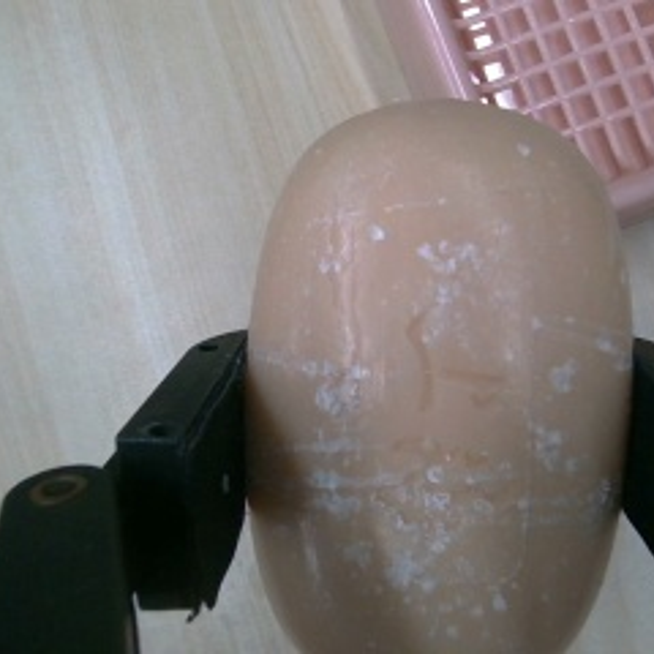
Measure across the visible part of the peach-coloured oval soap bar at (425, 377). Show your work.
Real size ~ 5.1 cm
Edges: (249, 377), (628, 377)
Size in pixels = 628 - 249 = 379 px
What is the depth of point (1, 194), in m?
0.18
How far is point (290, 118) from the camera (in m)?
0.18
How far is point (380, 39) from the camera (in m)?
0.18
